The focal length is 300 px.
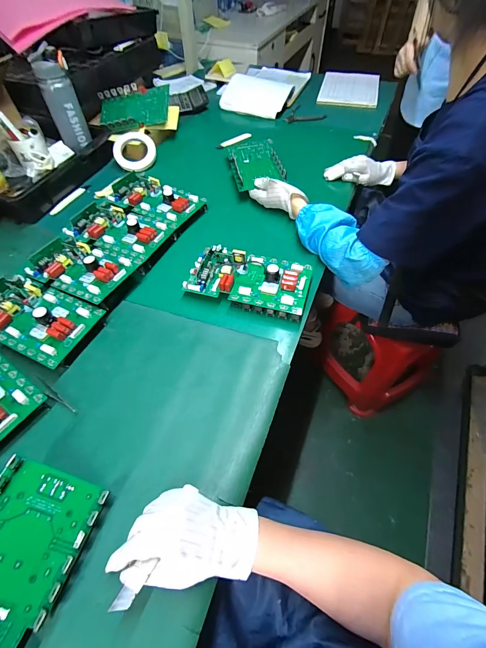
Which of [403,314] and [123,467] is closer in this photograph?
[123,467]

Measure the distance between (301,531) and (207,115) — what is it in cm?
119.0

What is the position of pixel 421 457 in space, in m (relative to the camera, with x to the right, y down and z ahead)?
(0.627, 0.470, 1.063)

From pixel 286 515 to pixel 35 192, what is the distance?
84.8 cm

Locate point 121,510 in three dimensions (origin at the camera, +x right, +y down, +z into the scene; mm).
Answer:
(-155, 238, 385)

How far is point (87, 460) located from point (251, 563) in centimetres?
25.2

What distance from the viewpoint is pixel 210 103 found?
3.486 ft

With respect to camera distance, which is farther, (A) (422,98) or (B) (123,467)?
(A) (422,98)

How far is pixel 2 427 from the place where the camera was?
414 mm

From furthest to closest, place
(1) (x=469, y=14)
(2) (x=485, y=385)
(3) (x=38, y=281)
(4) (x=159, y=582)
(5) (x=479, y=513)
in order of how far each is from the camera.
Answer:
1. (2) (x=485, y=385)
2. (5) (x=479, y=513)
3. (3) (x=38, y=281)
4. (1) (x=469, y=14)
5. (4) (x=159, y=582)

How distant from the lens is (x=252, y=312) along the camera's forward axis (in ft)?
1.84

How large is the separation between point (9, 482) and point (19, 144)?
2.743 feet

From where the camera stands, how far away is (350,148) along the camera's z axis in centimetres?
89.1

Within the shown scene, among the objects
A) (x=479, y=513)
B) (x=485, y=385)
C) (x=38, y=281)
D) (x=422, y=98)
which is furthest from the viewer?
(x=485, y=385)

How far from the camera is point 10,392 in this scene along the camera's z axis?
43.8 cm

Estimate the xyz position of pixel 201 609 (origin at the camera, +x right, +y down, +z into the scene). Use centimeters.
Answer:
(-4.5, 31.3, 33.1)

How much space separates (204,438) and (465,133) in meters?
0.57

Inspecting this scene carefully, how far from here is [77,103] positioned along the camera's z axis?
0.77 metres

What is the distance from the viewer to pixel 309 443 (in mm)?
1087

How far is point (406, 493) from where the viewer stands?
997 millimetres

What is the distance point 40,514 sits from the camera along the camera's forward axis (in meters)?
0.36

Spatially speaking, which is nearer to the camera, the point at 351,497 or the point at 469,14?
the point at 469,14

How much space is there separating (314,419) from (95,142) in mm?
1139
